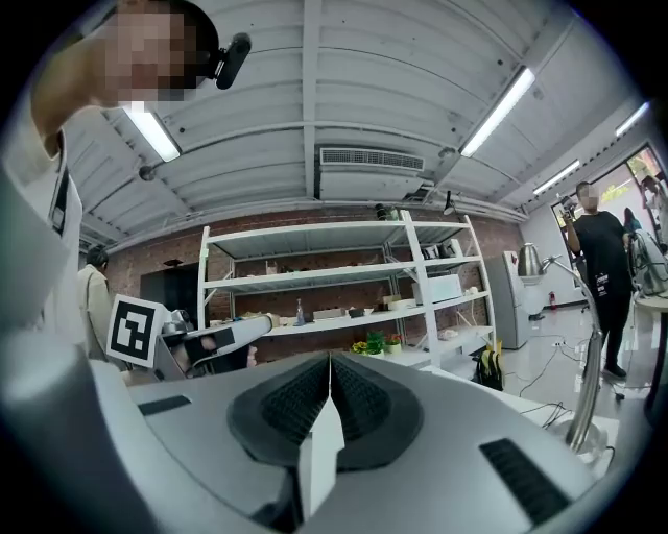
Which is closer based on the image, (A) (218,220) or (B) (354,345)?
(B) (354,345)

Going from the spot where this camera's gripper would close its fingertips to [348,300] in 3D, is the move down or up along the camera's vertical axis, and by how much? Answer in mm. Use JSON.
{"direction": "down", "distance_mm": 264}

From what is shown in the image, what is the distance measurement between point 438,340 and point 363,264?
1287 millimetres

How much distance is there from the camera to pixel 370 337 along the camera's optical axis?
1319mm

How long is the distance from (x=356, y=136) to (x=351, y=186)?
0.62 metres

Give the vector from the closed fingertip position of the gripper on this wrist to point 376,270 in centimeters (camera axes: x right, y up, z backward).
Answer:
(42.3, 9.4, -124.3)

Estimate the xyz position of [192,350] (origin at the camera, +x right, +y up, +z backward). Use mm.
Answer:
(-146, -81, -131)

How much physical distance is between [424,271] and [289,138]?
6.627ft

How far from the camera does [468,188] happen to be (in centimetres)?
237.1

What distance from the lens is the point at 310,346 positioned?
71.18 inches

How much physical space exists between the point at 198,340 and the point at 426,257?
210.4cm

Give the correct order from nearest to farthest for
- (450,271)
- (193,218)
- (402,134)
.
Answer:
1. (402,134)
2. (193,218)
3. (450,271)

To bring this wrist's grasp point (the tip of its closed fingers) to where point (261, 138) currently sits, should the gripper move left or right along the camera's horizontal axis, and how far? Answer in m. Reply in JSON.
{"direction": "left", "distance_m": 0.728}

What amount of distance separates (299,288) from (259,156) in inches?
67.22

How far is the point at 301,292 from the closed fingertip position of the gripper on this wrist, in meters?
1.86

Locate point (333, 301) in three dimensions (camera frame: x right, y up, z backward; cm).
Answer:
(6.3, -32.6, -193.7)

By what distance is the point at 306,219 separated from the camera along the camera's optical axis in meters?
2.17

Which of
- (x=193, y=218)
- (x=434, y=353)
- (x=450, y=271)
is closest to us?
(x=434, y=353)

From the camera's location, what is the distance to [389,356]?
4.594 ft

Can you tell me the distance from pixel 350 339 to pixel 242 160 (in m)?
2.58

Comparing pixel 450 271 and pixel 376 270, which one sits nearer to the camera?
pixel 376 270

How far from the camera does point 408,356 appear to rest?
1299 mm

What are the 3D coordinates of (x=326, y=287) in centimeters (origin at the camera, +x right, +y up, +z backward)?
(-2.7, -14.9, -196.7)

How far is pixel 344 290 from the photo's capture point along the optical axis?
1978 millimetres

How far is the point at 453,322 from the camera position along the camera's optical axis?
204.0 centimetres

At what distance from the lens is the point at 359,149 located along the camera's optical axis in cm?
147.9

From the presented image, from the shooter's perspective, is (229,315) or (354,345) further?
(229,315)
